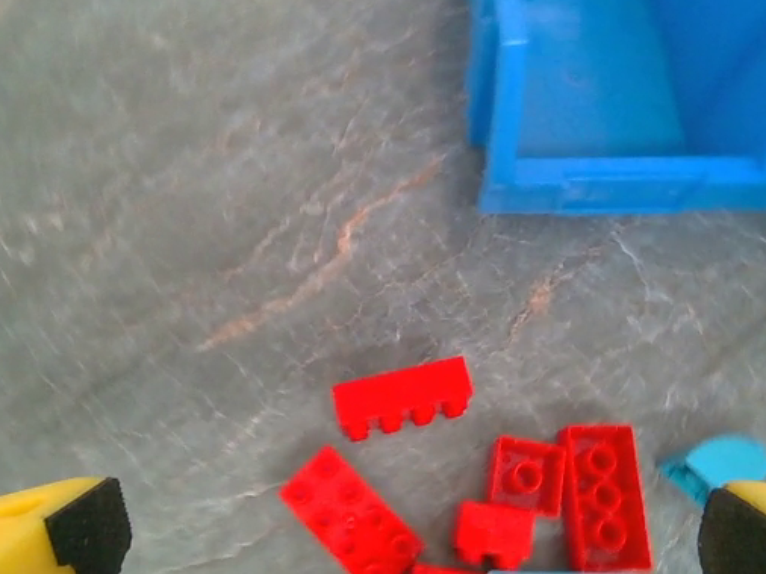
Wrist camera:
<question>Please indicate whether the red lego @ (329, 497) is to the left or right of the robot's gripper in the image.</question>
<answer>left</answer>
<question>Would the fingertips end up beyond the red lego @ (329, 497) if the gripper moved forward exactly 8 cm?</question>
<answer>No.</answer>
